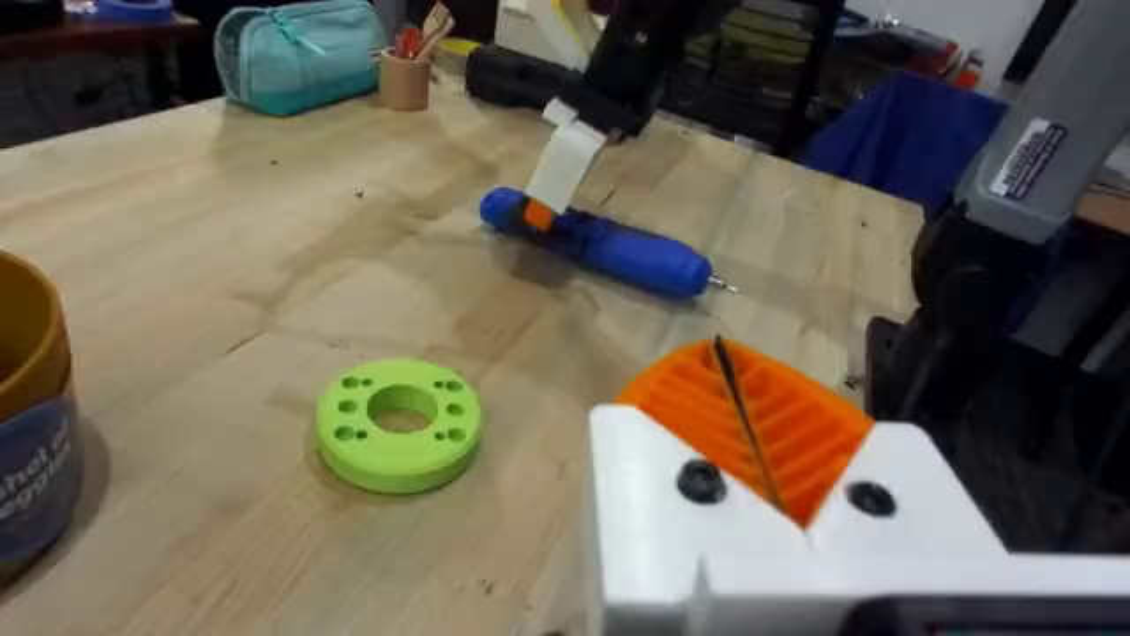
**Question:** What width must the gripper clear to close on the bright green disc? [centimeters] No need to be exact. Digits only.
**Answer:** 8

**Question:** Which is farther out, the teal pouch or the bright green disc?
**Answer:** teal pouch

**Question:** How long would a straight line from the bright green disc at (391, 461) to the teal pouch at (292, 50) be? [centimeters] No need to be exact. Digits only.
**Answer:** 53

